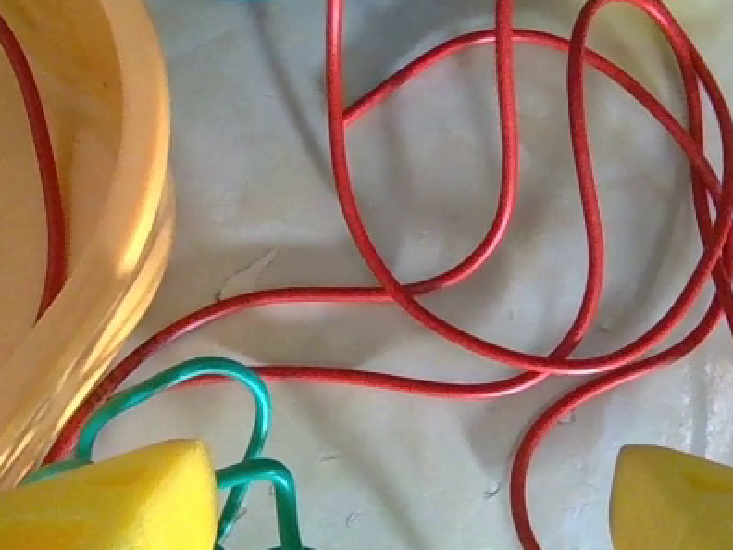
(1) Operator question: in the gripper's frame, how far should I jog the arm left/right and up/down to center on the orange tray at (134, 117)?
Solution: 3.8 centimeters left, 4.0 centimeters up
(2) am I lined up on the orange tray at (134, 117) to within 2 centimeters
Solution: No
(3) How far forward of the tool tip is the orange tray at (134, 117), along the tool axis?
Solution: ~2.6 centimeters
